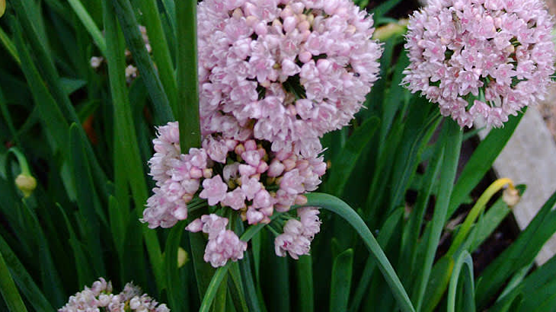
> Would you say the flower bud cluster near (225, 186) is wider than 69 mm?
No.
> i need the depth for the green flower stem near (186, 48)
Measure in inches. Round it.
11 in.
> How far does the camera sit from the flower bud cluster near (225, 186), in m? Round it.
0.29 m.
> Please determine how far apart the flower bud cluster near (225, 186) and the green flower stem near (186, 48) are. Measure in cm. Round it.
4 cm.
